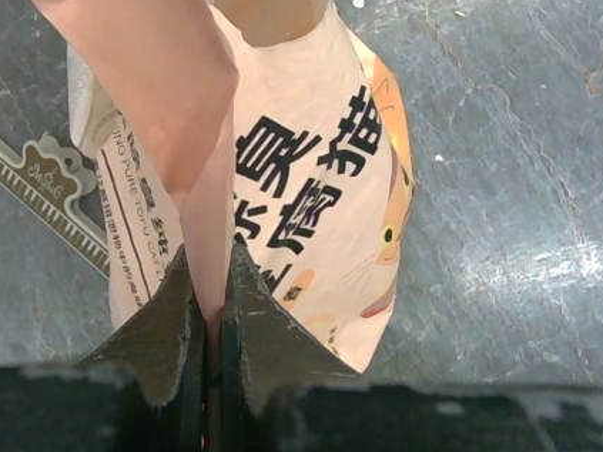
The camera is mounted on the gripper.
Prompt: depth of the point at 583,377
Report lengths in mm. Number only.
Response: 369

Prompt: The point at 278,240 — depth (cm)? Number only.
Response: 20

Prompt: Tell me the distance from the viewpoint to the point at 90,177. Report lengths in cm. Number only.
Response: 36

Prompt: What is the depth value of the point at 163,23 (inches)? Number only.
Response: 4

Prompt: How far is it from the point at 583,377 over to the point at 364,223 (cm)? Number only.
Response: 22

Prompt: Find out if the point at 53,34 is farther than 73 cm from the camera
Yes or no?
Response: no

